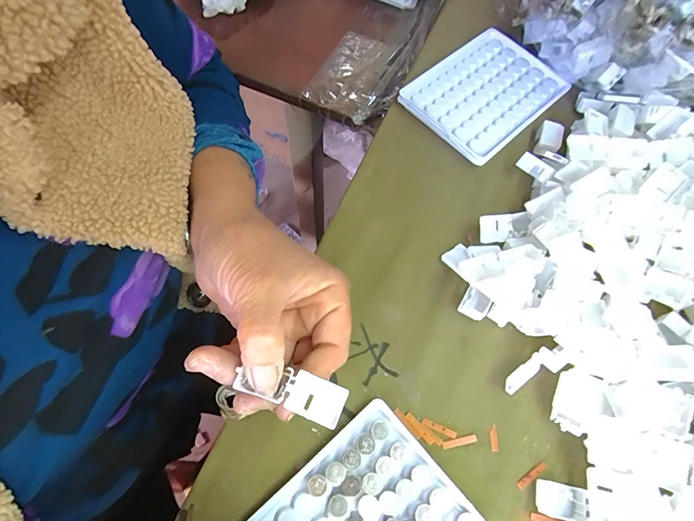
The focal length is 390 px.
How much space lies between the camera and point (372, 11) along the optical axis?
0.443 metres

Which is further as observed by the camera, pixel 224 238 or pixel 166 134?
pixel 166 134

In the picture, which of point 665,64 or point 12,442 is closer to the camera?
point 12,442

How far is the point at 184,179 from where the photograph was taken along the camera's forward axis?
0.818 ft

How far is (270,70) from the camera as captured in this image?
1.340 ft

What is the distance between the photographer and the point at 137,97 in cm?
22.3

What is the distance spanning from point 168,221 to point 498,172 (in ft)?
0.800

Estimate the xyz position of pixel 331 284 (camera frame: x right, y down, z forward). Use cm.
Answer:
(-0.9, 1.3, 22.2)

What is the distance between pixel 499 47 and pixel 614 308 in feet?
0.824

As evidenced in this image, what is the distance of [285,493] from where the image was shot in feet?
0.736

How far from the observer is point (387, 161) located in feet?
1.045

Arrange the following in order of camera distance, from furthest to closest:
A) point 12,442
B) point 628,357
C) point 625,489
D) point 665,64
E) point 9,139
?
point 665,64
point 628,357
point 625,489
point 12,442
point 9,139

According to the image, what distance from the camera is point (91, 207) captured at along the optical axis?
0.209m

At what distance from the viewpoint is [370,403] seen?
0.243 meters

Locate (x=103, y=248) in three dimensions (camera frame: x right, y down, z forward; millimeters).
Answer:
(-136, -7, 219)

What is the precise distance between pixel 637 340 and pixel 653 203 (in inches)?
3.71

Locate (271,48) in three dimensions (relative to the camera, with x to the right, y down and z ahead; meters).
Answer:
(-0.082, -0.229, 0.424)

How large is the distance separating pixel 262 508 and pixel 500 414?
0.153 metres

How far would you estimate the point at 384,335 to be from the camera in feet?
0.862

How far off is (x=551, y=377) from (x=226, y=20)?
1.538 ft

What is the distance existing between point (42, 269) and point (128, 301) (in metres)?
0.056

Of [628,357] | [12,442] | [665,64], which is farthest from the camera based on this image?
[665,64]

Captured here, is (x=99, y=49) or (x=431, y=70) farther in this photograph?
(x=431, y=70)
